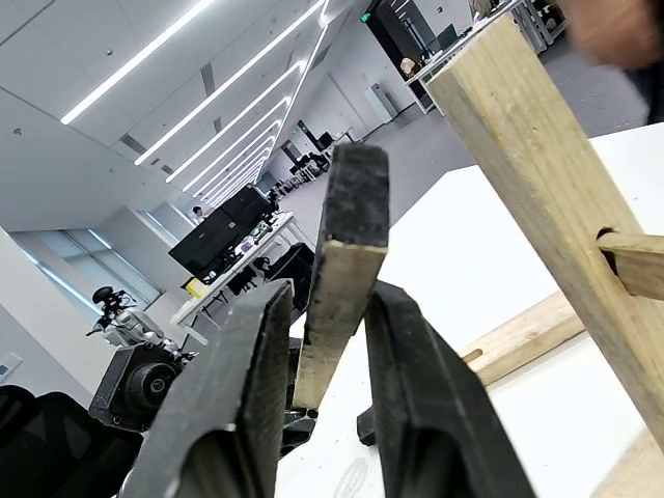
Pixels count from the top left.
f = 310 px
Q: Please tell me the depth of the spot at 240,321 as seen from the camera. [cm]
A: ~7.2 cm.
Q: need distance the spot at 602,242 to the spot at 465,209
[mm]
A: ~482 mm.
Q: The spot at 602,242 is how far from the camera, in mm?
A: ~98 mm.
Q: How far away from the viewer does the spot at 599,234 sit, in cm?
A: ~9.9 cm.
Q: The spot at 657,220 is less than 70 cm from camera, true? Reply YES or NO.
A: YES.
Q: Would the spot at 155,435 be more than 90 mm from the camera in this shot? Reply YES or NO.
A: NO.
